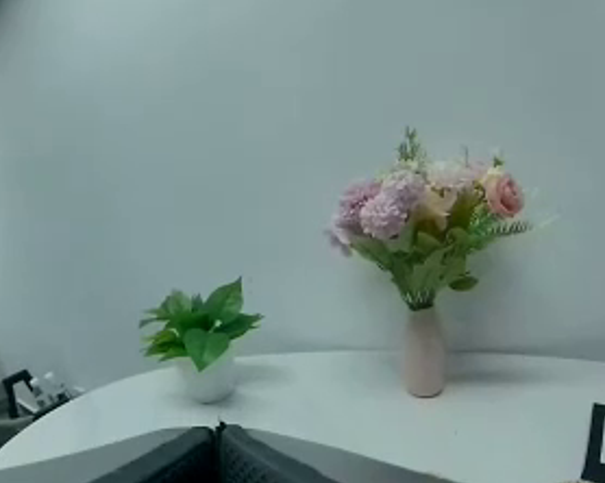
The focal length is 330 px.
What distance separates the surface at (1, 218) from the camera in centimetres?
113.3 centimetres

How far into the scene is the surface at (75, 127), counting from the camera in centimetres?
80.0 centimetres

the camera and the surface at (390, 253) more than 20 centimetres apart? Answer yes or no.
yes

